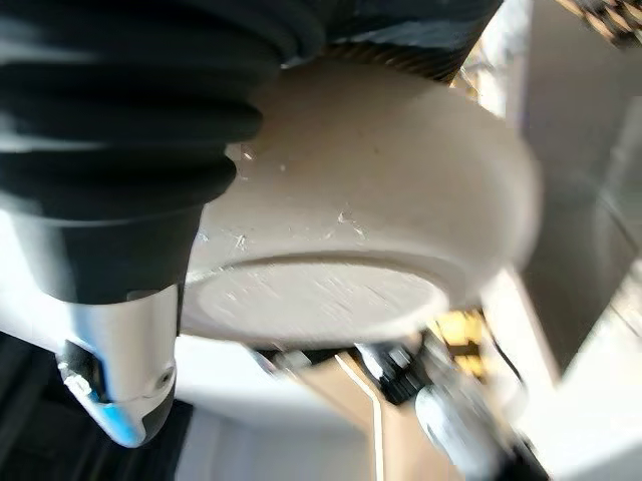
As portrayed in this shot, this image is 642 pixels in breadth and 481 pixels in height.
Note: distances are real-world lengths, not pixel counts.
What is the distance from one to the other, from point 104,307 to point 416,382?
1.099 feet

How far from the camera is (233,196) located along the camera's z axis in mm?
124

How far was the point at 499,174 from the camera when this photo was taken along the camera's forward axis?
0.152 meters

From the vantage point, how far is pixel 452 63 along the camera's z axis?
0.109 meters

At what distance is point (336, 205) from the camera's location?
0.128 metres

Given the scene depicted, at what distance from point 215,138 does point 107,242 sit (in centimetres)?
3.1

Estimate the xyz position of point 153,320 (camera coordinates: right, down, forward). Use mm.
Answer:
(-43, 18, 90)

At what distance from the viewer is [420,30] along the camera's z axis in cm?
9.5

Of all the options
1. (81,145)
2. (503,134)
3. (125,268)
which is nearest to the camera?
(81,145)

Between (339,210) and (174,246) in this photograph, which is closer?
(174,246)

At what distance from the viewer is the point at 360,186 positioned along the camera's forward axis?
12.9 centimetres

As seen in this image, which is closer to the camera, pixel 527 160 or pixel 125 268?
pixel 125 268

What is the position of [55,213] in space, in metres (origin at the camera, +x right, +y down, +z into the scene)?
(-0.046, -0.008, 0.058)

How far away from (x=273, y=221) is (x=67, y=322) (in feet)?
0.240

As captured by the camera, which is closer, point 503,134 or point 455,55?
point 455,55

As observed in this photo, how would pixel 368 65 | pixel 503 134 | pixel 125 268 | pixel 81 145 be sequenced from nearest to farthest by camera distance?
pixel 81 145, pixel 125 268, pixel 368 65, pixel 503 134

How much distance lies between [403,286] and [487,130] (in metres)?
0.083

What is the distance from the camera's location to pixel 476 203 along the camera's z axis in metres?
0.151

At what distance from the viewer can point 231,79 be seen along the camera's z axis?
0.198ft

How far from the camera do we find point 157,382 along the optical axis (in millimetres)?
110

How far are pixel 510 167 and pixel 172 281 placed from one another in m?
0.159

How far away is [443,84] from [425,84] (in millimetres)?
10

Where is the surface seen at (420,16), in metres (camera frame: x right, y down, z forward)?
(0.034, -0.071, 0.094)
